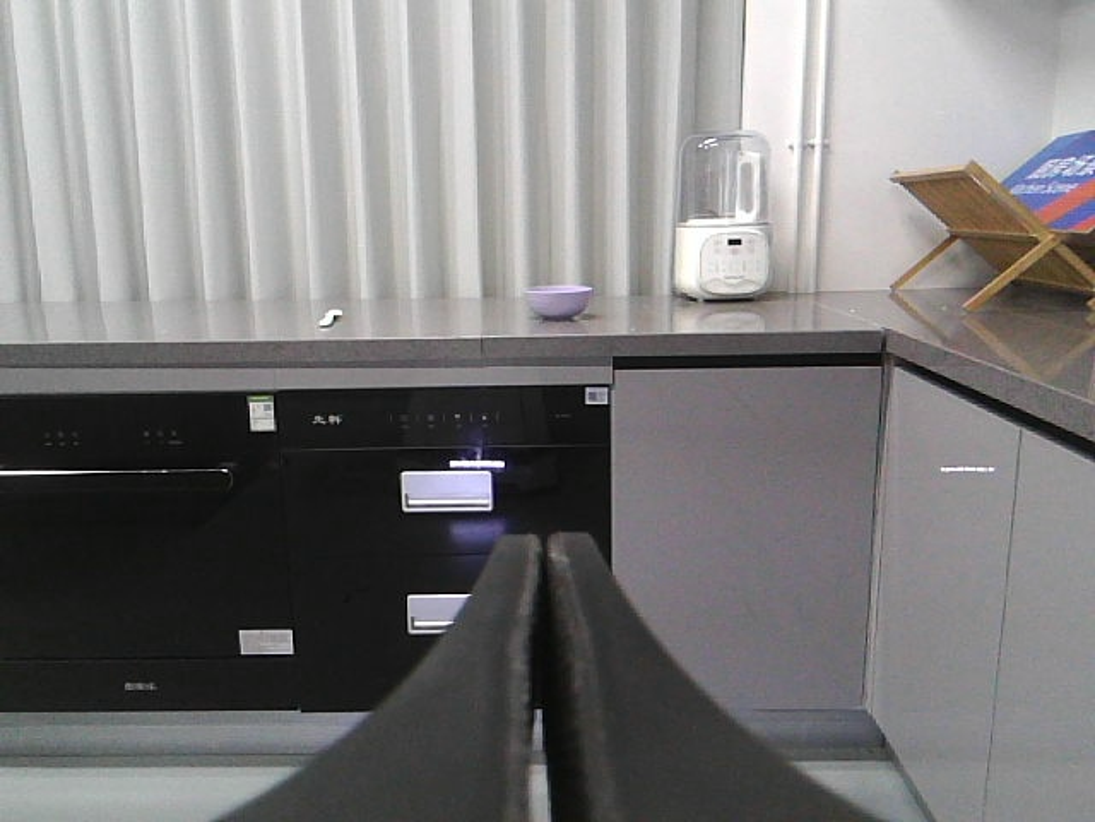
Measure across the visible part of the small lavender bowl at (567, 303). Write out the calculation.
Real size ≈ 11.7 cm
Edge pixels: (527, 303), (589, 303)
Size in pixels = 589 − 527 = 62 px
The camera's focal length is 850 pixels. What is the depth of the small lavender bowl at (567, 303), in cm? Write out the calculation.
Distance = focal length × real size ÷ size in pixels = 850 × 11.7 ÷ 62 = 160.4 cm
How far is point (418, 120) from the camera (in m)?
2.000
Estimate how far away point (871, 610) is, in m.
1.512
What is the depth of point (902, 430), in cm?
140.1
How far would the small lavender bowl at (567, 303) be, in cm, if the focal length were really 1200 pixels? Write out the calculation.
Distance = focal length × real size ÷ size in pixels = 1200 × 11.7 ÷ 62 = 226.5 cm
